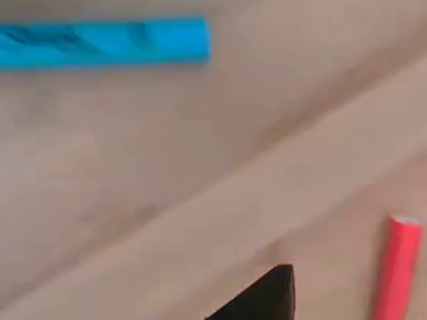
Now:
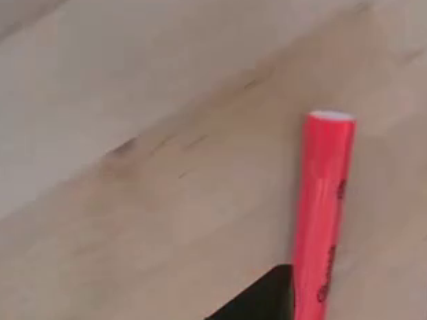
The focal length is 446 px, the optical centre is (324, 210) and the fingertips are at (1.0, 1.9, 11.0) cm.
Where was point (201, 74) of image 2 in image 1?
[327, 197]
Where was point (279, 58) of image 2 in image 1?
[375, 185]
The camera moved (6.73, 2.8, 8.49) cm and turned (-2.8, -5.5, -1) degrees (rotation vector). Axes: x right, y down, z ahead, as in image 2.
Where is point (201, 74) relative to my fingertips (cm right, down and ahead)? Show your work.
Match in image 1: (327, 197)
Lens distortion: small
With the camera's turn undone = (327, 197) rotated by (2.8, 5.5, 1) degrees = (370, 175)
Shift in x = 370 - 201 = 169 px
Pixels from centre = 370 - 324 = 46 px
Depth = (focal length * move right - pixels from centre * move ahead) / shift = (446 * 6.73 - 46 * 8.49) / 169 = (3001.58 - 390.54) / 169 = 2611.04 / 169 = 15.4 cm
Right of the camera = (x - centre x) * depth / focal length = (201 - 324) * 15.4 / 446 = -4.2 cm
Down from the camera = (y - centre y) * depth / focal length = (74 - 210) * 15.4 / 446 = -4.7 cm
From the fingertips = (right, down, depth) - fingertips = (-4.2, -4.7, 15.4) - (1.0, 1.9, 11.0) = (-5.2, -6.6, 4.4) cm
Between the fingers? no
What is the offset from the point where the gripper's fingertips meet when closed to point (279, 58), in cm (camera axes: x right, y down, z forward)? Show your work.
Match in image 1: (375, 185)
Lens distortion: small
With the camera's turn undone = (375, 185) rotated by (2.8, 5.5, 1) degrees = (420, 164)
Shift in x = 420 - 279 = 141 px
Pixels from centre = 420 - 324 = 96 px
Depth = (focal length * move right - pixels from centre * move ahead) / shift = (446 * 6.73 - 96 * 8.49) / 141 = (3001.58 - 815.04) / 141 = 2186.54 / 141 = 15.5 cm
Right of the camera = (x - centre x) * depth / focal length = (279 - 324) * 15.5 / 446 = -1.6 cm
Down from the camera = (y - centre y) * depth / focal length = (58 - 210) * 15.5 / 446 = -5.3 cm
From the fingertips = (right, down, depth) - fingertips = (-1.6, -5.3, 15.5) - (1.0, 1.9, 11.0) = (-2.6, -7.2, 4.5) cm
Between the fingers? no
